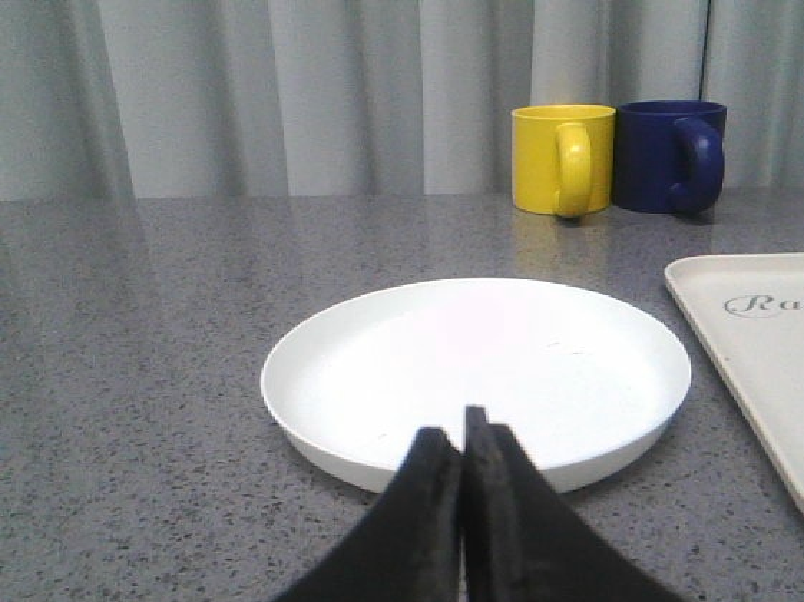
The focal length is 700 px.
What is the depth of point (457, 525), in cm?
10.0
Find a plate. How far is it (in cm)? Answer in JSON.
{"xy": [473, 376], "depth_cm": 33.6}
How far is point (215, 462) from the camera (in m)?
0.278
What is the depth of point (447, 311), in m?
0.396
